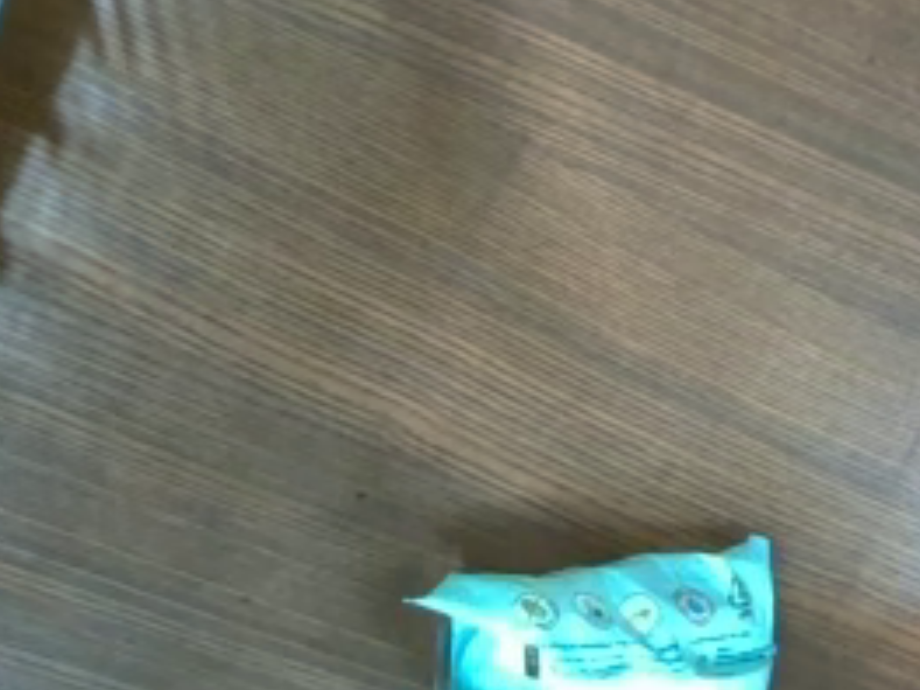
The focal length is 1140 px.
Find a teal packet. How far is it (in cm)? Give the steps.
Position in the image: (603, 688)
Edge pixels: (439, 684), (771, 667)
Span in the image = √((771 − 439)² + (684 − 667)²) = 332 px
Actual span ≈ 9.7 cm
Depth = focal length × actual span / span in the image = 1140 × 9.7 / 332 = 33.3 cm
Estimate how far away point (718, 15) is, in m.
0.353
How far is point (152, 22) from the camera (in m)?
0.324
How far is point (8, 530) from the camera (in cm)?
32.4
